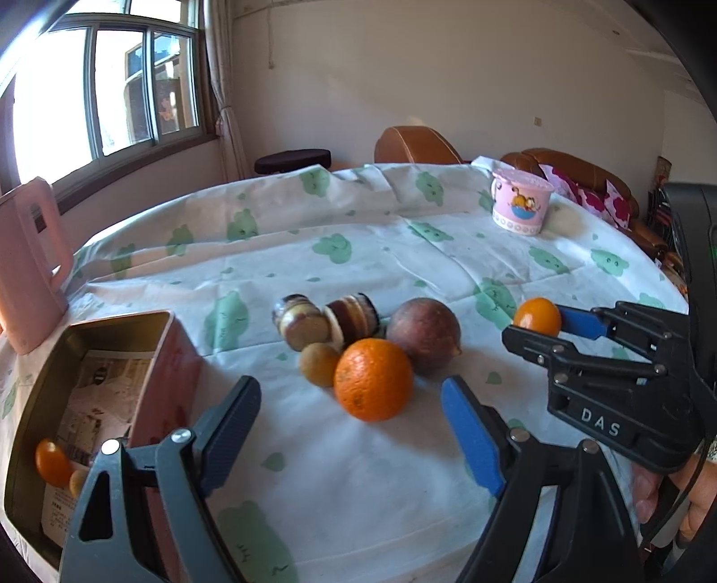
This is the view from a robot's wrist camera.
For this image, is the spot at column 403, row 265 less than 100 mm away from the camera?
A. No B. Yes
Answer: A
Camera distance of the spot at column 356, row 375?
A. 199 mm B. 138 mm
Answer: B
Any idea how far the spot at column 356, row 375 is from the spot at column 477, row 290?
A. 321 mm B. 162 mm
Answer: B
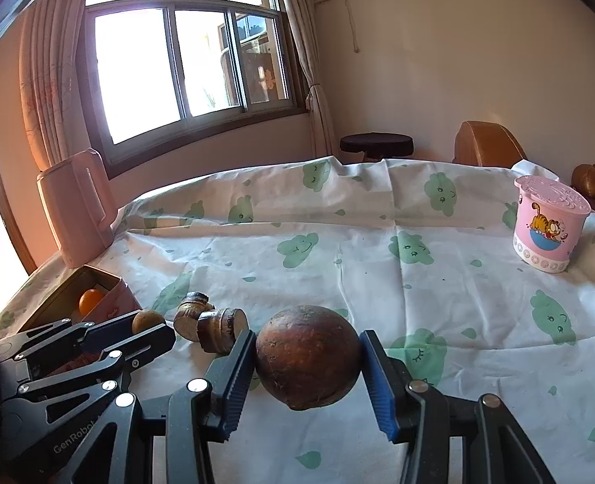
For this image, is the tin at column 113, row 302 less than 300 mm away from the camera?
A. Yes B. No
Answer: A
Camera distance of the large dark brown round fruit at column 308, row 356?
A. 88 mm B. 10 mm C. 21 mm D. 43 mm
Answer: A
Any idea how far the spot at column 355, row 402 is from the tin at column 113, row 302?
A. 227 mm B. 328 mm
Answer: A
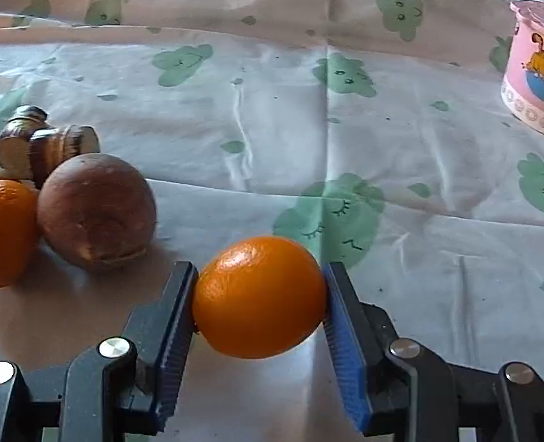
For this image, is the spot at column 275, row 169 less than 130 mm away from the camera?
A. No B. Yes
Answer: A
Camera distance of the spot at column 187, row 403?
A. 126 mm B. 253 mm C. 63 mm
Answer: A
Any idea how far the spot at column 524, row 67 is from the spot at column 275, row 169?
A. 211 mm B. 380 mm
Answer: A
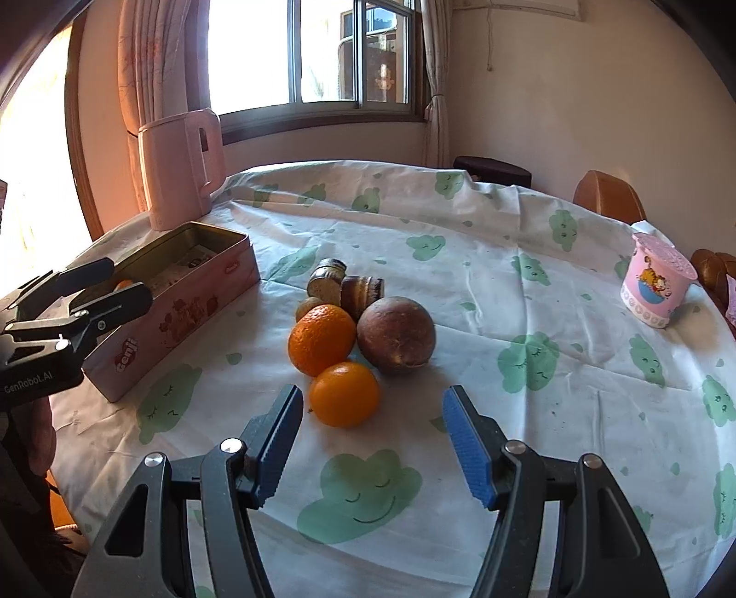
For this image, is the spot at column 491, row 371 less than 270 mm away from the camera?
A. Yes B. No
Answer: A
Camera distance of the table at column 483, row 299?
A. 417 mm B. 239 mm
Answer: B
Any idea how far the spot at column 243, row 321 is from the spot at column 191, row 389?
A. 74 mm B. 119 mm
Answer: A
